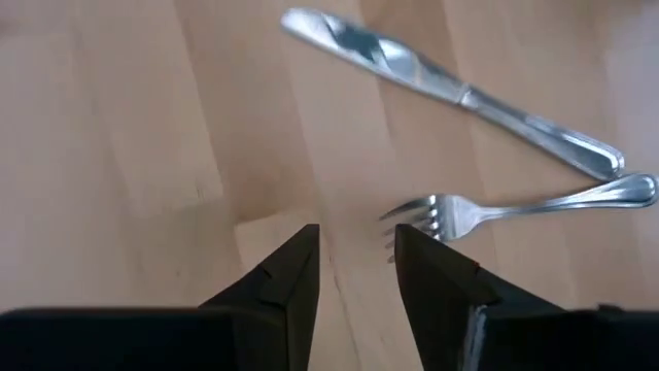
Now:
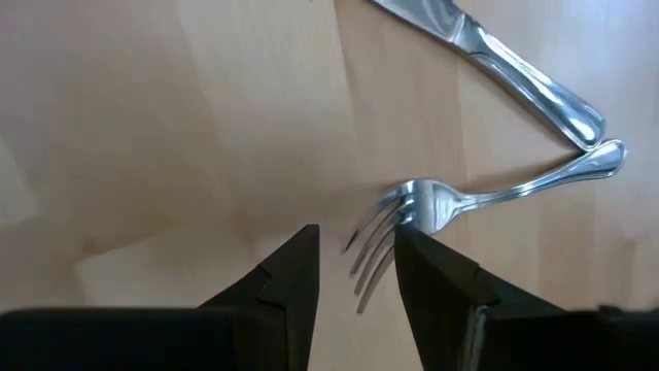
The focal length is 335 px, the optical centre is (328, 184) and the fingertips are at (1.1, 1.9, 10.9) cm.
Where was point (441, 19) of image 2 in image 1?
[449, 89]
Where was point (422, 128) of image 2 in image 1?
[444, 158]
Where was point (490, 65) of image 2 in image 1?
[495, 117]
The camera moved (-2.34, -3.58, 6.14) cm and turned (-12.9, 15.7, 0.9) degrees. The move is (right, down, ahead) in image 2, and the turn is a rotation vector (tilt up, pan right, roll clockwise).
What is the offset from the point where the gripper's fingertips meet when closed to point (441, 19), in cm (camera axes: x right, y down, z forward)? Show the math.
In image 1: (449, 89)
Lens distortion: small
Without the rotation = (449, 89) rotated by (12.9, -15.7, -0.9) degrees = (356, 8)
Disparity in x = 356 - 441 = -85 px
Pixels from centre = 356 - 328 = 28 px
Depth = (focal length · move right - pixels from centre · move ahead) / disparity = (335 · (-2.34) - 28 · 6.14) / (-85) = (-783.9 - 171.92) / (-85) = -955.82 / (-85) = 11.2 cm
Right of the camera = (x - centre x) · depth / focal length = (441 - 328) · 11.2 / 335 = 3.8 cm
Down from the camera = (y - centre y) · depth / focal length = (19 - 184) · 11.2 / 335 = -5.5 cm
From the fingertips = (right, down, depth) - fingertips = (3.8, -5.5, 11.2) - (1.1, 1.9, 10.9) = (2.7, -7.4, 0.3) cm
Between the fingers? no
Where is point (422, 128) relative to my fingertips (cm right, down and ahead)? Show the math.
In image 1: (444, 158)
Lens distortion: small
Without the rotation = (444, 158) rotated by (12.9, -15.7, -0.9) degrees = (349, 82)
Disparity in x = 349 - 422 = -73 px
Pixels from centre = 349 - 328 = 21 px
Depth = (focal length · move right - pixels from centre · move ahead) / disparity = (335 · (-2.34) - 21 · 6.14) / (-73) = (-783.9 - 128.94) / (-73) = -912.84 / (-73) = 12.5 cm
Right of the camera = (x - centre x) · depth / focal length = (422 - 328) · 12.5 / 335 = 3.5 cm
Down from the camera = (y - centre y) · depth / focal length = (128 - 184) · 12.5 / 335 = -2.1 cm
From the fingertips = (right, down, depth) - fingertips = (3.5, -2.1, 12.5) - (1.1, 1.9, 10.9) = (2.4, -4.0, 1.6) cm
Between the fingers? no
